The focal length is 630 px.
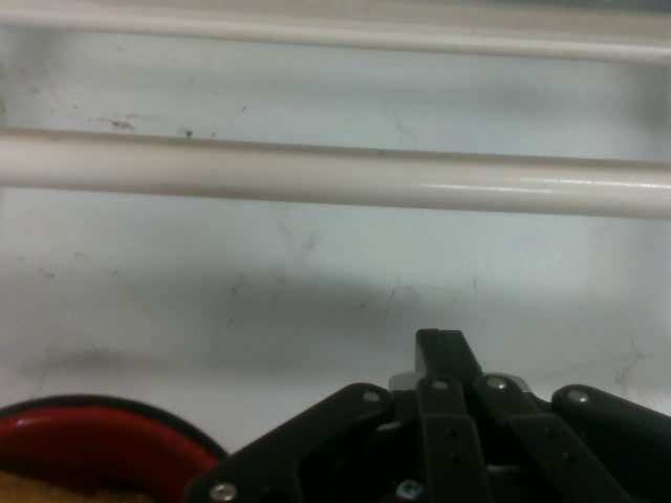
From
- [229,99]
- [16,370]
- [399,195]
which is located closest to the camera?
[399,195]

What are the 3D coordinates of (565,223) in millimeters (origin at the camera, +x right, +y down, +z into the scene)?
(116, -14, 321)

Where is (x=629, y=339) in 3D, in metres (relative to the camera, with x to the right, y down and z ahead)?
(0.136, 0.041, 0.298)

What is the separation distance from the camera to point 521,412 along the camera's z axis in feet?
0.404

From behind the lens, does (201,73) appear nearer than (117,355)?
No

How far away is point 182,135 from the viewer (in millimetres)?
331

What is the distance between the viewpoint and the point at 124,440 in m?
0.220

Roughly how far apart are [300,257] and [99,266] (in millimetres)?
94

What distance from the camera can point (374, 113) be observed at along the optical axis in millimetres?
343

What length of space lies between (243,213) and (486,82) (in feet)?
0.511

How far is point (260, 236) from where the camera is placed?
0.310 m

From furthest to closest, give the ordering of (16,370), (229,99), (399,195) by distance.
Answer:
(229,99)
(16,370)
(399,195)

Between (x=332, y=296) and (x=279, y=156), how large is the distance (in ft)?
0.377

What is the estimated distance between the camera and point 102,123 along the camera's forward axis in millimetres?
331

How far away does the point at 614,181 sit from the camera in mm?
199

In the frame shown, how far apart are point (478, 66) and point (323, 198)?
0.199 meters

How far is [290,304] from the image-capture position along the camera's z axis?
296mm

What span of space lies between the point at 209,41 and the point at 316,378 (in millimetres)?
200

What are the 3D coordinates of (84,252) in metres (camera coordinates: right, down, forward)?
(-0.119, 0.001, 0.301)

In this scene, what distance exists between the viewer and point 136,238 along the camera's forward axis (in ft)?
1.003

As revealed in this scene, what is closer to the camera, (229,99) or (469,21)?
(469,21)

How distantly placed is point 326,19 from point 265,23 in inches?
0.76
